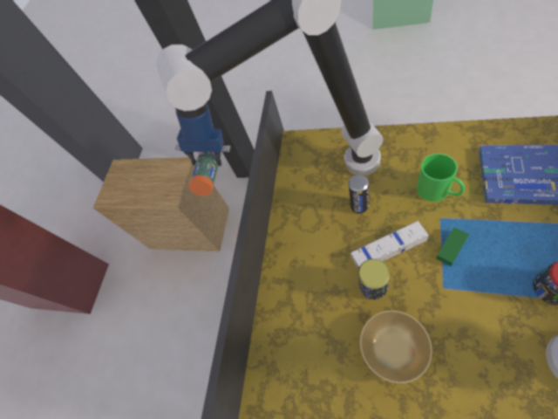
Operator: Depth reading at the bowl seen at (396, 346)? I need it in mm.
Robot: That's 832 millimetres.
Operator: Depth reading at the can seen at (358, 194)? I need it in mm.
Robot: That's 928 millimetres.
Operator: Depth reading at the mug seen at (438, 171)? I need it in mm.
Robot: That's 1003 millimetres.
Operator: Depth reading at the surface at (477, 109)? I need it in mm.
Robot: That's 2071 millimetres.
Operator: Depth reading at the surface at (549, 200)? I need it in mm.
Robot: That's 900 millimetres.
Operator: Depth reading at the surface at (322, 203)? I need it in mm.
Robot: That's 1073 millimetres.
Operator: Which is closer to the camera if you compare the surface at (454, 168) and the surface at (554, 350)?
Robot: The surface at (554, 350) is closer.
